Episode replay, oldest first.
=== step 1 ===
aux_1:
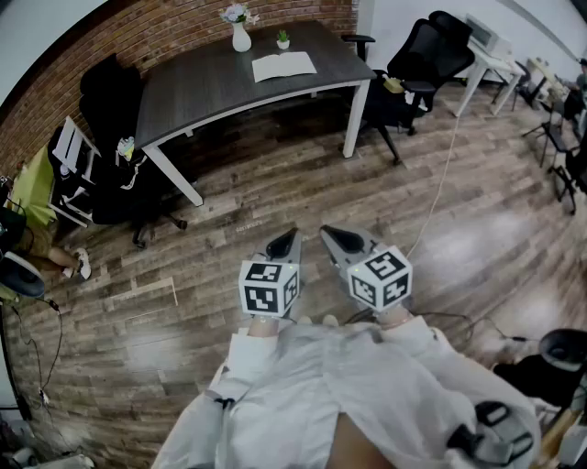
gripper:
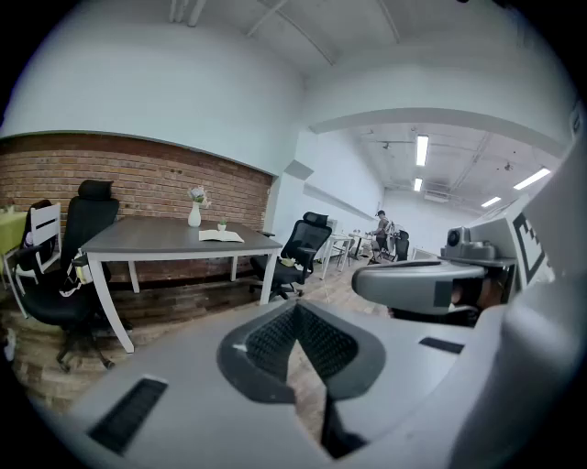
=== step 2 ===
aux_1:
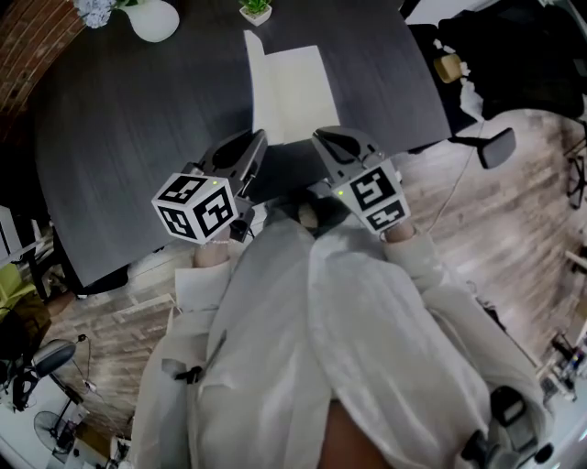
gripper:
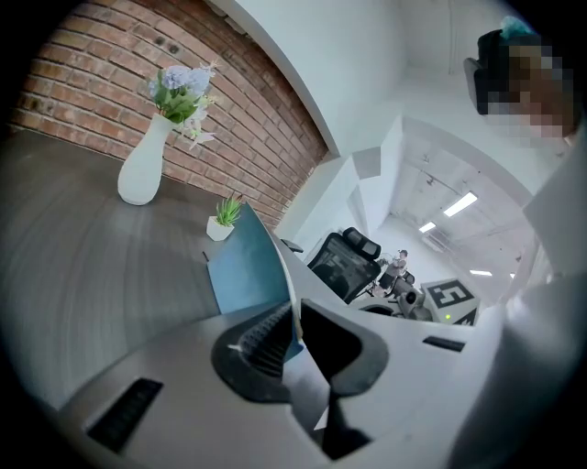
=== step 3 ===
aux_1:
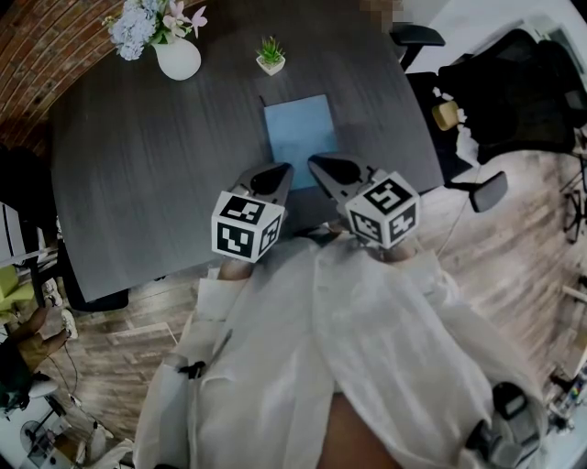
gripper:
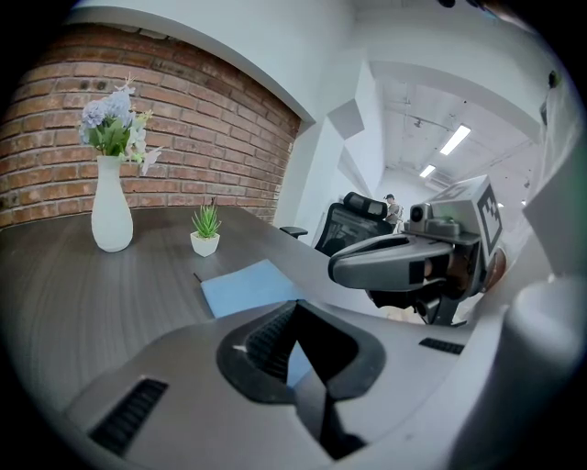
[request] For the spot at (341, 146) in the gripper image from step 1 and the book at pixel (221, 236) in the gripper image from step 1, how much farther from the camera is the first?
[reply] Roughly 1.69 metres.
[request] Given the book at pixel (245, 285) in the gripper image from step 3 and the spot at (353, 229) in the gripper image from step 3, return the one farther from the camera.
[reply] The spot at (353, 229) in the gripper image from step 3 sits farther back.
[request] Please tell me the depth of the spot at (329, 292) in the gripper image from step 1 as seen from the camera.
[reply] It's roughly 2.02 metres from the lens.
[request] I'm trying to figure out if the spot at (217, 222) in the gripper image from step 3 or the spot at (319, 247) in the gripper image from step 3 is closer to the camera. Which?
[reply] The closer one is the spot at (217, 222) in the gripper image from step 3.
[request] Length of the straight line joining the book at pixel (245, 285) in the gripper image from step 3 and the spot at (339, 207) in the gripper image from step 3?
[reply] Best guess: 1.05 metres.
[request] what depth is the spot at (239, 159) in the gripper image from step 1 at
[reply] The spot at (239, 159) in the gripper image from step 1 sits about 1.29 metres away.
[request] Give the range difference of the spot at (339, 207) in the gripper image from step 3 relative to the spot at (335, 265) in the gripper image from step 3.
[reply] It's 1.02 metres deeper.
